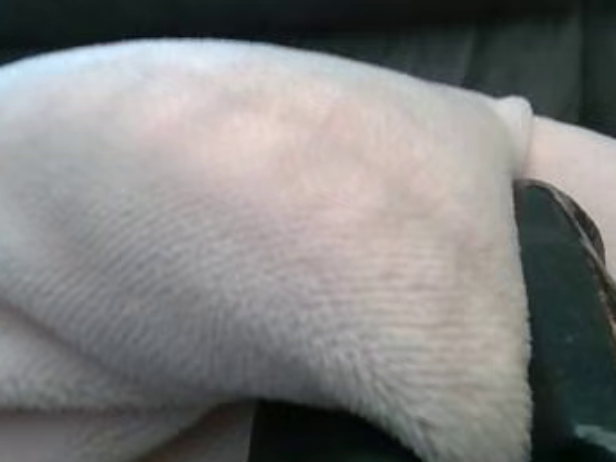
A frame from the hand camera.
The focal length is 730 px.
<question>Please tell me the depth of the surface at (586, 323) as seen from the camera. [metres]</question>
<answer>The surface at (586, 323) appears at a camera distance of 0.059 meters.</answer>
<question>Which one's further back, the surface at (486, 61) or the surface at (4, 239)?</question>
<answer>Comparing the surface at (486, 61) with the surface at (4, 239), the object at greater depth is the surface at (486, 61).</answer>
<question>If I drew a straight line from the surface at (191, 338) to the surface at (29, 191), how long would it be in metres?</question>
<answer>The surface at (29, 191) lies at a distance from the surface at (191, 338) of about 0.021 meters.</answer>
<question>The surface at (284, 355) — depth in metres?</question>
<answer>The surface at (284, 355) appears at a camera distance of 0.055 meters.</answer>
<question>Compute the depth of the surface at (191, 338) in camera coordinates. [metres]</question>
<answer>The surface at (191, 338) has a depth from the camera of 0.058 meters.</answer>
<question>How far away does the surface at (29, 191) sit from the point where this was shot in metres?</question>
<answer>Seen from the camera, the surface at (29, 191) lies at a depth of 0.066 meters.</answer>
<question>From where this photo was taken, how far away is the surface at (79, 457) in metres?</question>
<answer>The distance between the camera and the surface at (79, 457) comes out to 0.069 meters.</answer>
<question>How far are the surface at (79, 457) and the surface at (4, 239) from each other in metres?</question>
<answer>Measured in 3D, the distance from the surface at (79, 457) to the surface at (4, 239) is 0.022 meters.</answer>
